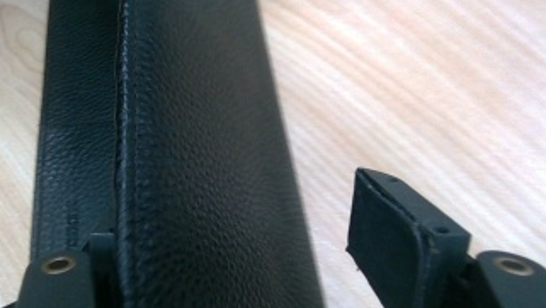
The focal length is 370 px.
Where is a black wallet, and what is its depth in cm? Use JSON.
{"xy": [216, 288], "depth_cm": 8.4}
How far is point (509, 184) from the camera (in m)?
0.168
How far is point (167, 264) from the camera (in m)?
0.077
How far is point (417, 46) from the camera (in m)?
0.198
